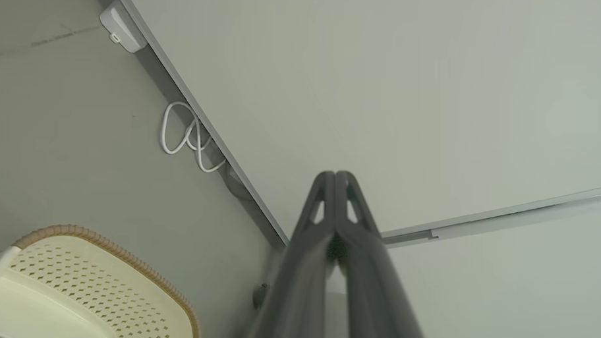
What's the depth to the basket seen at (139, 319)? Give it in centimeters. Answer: 52.0
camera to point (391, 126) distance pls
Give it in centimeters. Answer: 71.4
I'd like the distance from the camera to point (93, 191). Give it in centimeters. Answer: 59.3
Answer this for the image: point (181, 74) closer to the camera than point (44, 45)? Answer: no
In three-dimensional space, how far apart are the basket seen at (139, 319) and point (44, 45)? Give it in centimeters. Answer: 47.6
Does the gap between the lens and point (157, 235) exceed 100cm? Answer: no
